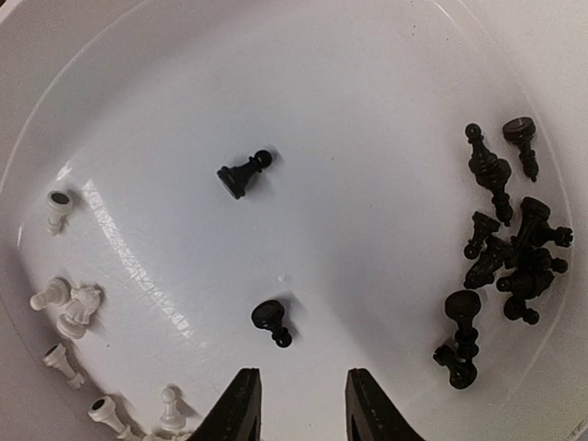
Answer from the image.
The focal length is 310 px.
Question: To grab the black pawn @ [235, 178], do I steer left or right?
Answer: Left.

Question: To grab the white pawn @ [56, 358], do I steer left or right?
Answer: Left.

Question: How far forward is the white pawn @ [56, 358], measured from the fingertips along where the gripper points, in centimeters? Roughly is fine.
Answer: 2cm.

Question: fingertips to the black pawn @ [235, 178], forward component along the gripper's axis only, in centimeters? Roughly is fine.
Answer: 6cm.

